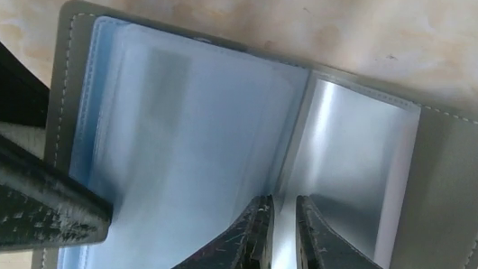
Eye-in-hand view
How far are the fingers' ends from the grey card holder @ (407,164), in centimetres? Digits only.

4.9

